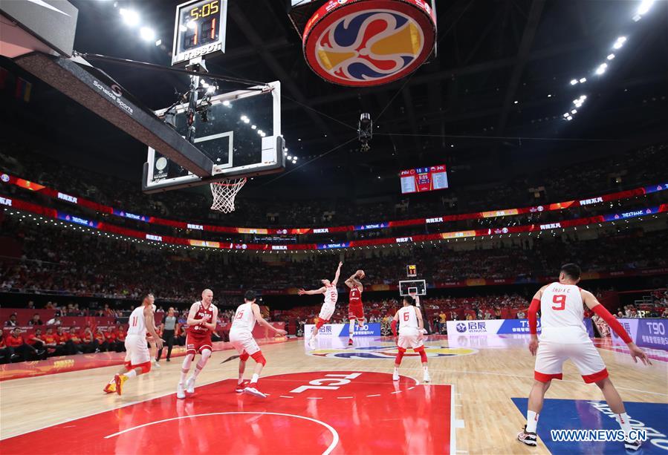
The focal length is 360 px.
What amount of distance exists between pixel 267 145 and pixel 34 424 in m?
5.27

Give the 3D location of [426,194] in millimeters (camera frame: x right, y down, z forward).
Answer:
(9338, -3362, 36375)

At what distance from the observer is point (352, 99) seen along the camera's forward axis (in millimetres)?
25078

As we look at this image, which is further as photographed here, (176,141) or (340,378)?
(340,378)

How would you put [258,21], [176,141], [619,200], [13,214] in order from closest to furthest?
1. [176,141]
2. [258,21]
3. [13,214]
4. [619,200]

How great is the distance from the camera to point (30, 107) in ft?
79.0

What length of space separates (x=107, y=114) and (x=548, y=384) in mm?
5625

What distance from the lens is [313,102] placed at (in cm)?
2312

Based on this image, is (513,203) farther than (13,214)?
Yes

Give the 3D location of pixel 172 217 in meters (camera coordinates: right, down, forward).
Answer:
(-14.62, -0.94, 32.81)

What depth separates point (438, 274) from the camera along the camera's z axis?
35.8 metres

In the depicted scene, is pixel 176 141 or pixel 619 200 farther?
pixel 619 200

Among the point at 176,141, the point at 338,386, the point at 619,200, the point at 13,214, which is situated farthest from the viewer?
the point at 619,200

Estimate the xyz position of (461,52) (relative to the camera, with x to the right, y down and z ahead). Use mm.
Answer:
(7512, -10368, 21391)

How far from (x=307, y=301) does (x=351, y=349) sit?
2422 cm

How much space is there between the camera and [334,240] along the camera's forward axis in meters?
39.7

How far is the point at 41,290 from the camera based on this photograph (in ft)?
66.1

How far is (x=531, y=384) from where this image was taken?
6.93 m

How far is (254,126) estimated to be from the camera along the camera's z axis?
20.8 ft

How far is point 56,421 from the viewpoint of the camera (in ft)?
16.8

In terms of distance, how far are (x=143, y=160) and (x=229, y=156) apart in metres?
32.5

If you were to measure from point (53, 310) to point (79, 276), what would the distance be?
25.3ft

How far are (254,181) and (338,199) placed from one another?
32.5ft
